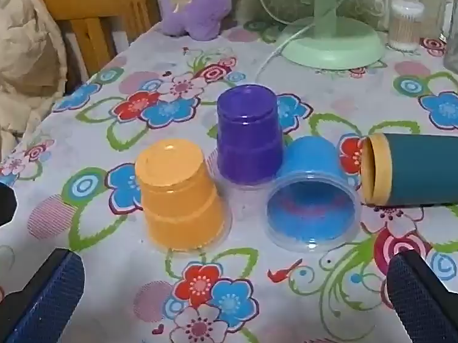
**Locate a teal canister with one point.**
(424,169)

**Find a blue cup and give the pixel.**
(311,197)

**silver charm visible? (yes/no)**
no

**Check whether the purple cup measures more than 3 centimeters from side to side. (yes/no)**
yes

